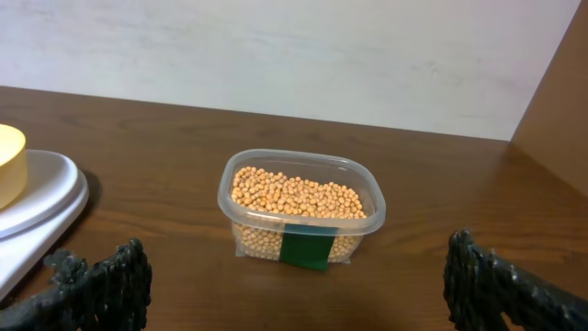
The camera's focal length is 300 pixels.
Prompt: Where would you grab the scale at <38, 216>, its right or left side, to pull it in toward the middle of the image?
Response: right

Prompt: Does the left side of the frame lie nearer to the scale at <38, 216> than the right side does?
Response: yes

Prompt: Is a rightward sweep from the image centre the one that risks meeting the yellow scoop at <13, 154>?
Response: no

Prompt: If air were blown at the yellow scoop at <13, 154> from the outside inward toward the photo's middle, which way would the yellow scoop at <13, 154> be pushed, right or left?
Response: right

